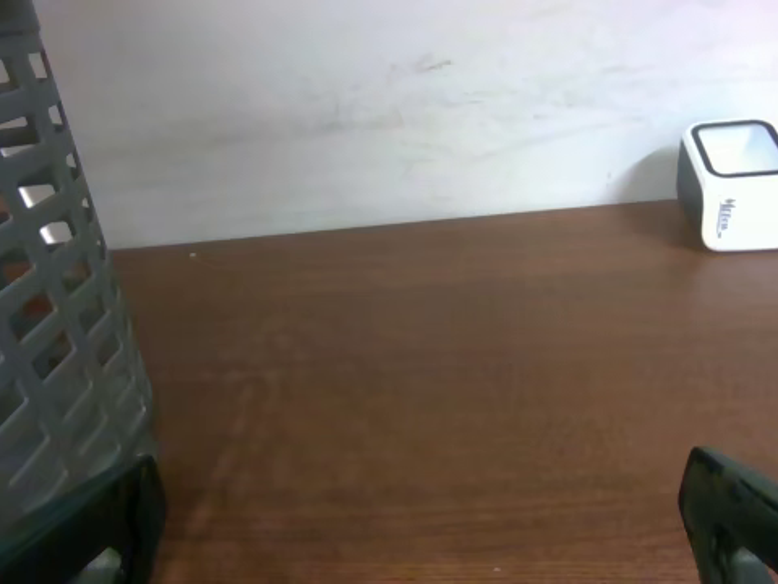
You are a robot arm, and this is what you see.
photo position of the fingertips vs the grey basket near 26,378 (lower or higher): lower
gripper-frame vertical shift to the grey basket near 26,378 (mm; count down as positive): 60
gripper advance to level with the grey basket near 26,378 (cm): 11.5
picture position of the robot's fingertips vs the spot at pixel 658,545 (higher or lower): higher
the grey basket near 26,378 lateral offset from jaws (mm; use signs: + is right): -172
